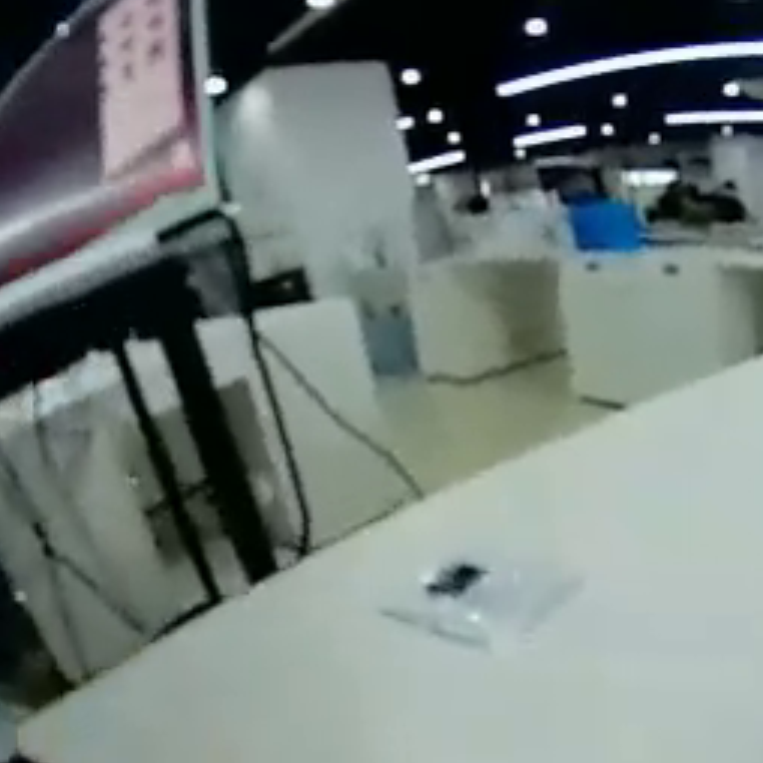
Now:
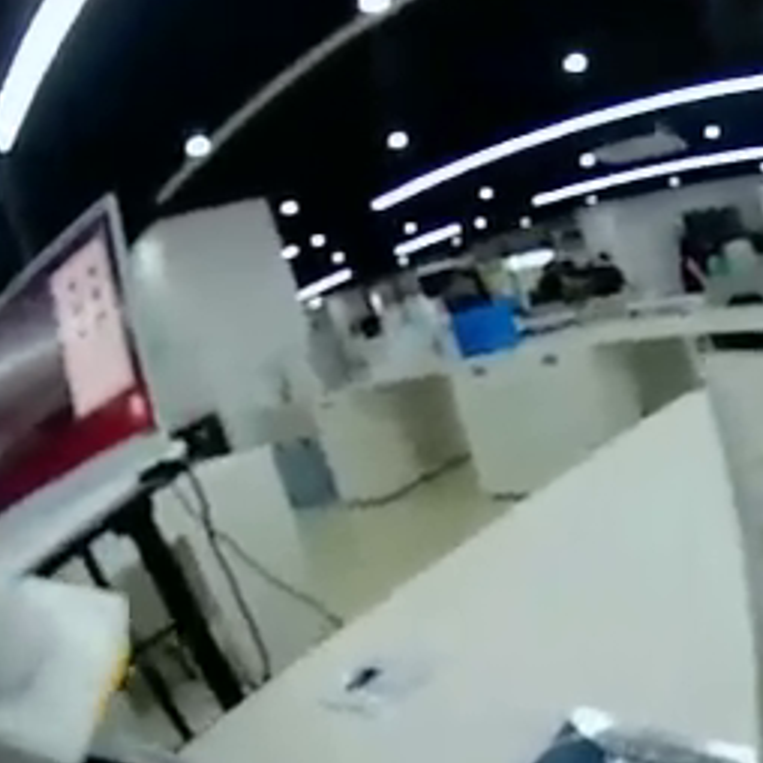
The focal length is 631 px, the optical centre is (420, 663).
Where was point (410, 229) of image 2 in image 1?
[532, 122]
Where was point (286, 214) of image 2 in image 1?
[406, 83]
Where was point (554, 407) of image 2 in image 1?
[665, 319]
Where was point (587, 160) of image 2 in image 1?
[731, 89]
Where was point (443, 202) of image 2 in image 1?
[572, 101]
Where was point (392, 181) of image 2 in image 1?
[521, 69]
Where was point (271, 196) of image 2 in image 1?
[393, 62]
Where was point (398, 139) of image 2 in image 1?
[536, 26]
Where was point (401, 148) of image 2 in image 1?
[537, 36]
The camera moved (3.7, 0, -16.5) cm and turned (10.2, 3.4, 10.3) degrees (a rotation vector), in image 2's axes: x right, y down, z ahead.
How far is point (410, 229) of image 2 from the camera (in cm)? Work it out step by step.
In image 1: (532, 122)
Lens distortion: too large to triangulate
Estimated depth ~ 444.7 cm
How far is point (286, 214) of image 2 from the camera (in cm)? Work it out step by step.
In image 1: (406, 83)
Lens distortion: too large to triangulate
Estimated depth ~ 408.5 cm
